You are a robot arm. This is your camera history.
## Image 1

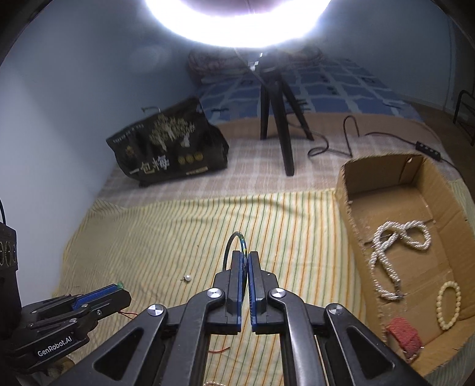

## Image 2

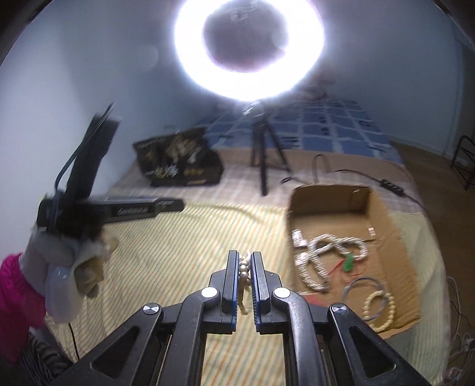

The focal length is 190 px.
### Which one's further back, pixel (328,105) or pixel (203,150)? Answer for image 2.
Pixel (328,105) is more distant.

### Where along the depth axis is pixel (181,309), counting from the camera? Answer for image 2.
Around 62mm.

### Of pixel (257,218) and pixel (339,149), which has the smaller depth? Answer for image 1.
Pixel (257,218) is nearer the lens.

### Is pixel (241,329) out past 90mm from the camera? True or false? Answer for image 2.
True.

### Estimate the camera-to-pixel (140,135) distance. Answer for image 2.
It's 701mm away.

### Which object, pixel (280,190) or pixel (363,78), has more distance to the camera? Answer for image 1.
I think pixel (363,78).

